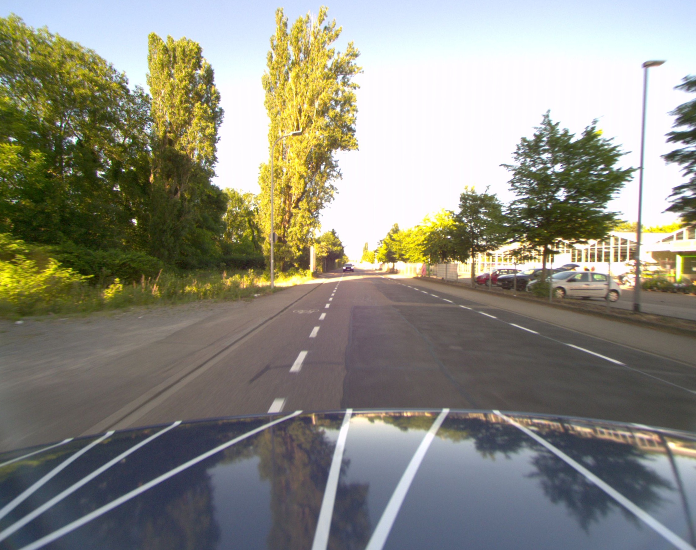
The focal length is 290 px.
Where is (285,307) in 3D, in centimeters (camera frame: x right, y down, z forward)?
(-242, 126, 1111)

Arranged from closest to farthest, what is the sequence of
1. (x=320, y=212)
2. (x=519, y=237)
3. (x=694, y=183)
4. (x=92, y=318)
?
(x=694, y=183)
(x=92, y=318)
(x=519, y=237)
(x=320, y=212)

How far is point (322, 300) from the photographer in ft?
44.3

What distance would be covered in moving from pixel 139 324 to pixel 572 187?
14.8 meters

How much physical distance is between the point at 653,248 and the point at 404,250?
971 inches

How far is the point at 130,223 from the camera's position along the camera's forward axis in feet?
119

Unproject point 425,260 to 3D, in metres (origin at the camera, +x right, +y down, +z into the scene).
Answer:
(8.86, -1.72, 32.50)

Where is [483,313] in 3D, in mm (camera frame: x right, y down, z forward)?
(4768, 1350, 10087)

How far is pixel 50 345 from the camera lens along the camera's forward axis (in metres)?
6.03

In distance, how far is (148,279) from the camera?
81.0 ft

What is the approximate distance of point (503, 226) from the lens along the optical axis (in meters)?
13.2

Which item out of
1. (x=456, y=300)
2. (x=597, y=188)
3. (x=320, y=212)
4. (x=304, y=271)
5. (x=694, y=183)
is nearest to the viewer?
(x=694, y=183)

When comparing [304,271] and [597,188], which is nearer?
[597,188]

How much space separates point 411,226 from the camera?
40.7 meters

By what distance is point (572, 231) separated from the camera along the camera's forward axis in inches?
464

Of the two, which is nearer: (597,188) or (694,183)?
(694,183)

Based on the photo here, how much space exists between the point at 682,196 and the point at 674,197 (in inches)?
6.0

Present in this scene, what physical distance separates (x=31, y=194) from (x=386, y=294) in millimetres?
28451

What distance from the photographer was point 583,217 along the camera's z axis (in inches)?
423

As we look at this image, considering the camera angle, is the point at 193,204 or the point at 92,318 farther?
the point at 193,204

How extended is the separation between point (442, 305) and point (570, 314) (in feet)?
14.1

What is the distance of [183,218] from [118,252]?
408 inches

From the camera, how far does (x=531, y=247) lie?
13178mm
